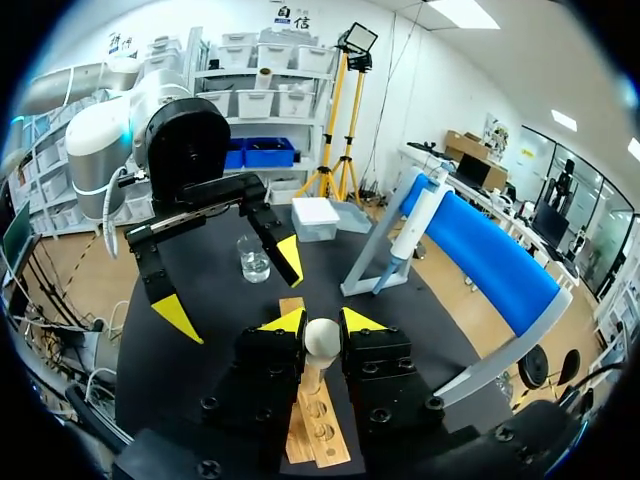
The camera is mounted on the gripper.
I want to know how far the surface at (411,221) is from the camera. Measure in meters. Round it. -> 0.26 m
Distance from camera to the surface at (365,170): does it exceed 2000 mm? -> Yes
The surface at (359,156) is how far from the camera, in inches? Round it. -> 98 in
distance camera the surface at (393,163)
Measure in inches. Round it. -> 106 in
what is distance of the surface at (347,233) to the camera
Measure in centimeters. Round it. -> 61 cm
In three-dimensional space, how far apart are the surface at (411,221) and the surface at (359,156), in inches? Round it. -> 96 in
